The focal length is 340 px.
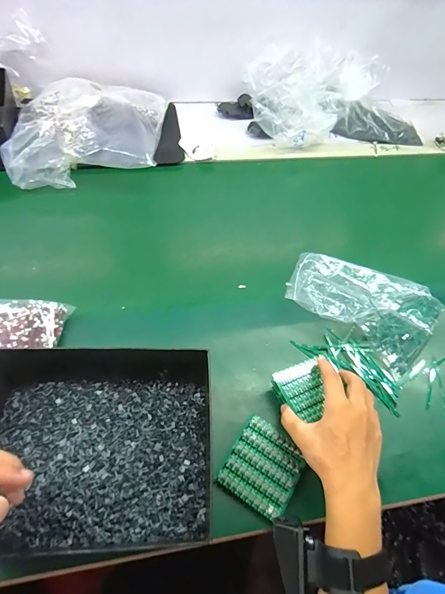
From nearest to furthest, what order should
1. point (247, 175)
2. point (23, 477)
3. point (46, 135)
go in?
point (23, 477), point (46, 135), point (247, 175)

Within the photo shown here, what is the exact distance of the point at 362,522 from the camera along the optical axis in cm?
31.4

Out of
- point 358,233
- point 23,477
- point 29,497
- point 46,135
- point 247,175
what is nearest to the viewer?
point 23,477

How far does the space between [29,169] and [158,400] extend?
53.9 centimetres

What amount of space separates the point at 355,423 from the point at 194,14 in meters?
0.984

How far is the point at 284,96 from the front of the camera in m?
0.843

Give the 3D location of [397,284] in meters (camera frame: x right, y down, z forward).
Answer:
(0.282, -0.021, 0.552)

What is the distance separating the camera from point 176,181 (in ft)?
2.515

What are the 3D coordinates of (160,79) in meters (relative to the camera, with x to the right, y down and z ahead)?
(-0.173, -0.604, 0.953)

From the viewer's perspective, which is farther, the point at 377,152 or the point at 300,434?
the point at 377,152

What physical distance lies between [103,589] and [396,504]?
465mm

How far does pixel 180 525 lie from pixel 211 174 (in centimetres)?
66.7

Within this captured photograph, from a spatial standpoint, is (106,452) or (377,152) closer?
(106,452)

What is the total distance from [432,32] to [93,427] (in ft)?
3.929

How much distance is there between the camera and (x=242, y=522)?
1.224 ft

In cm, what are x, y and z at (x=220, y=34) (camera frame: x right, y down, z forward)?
(-0.4, -67.6, 88.3)

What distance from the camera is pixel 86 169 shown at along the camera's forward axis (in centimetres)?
74.0

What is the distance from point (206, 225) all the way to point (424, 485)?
0.647m

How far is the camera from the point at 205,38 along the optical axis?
0.891m

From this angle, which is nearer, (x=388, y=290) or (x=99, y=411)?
(x=99, y=411)

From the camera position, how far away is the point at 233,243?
895 mm

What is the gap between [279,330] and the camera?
0.526 meters

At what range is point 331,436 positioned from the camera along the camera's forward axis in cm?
35.5
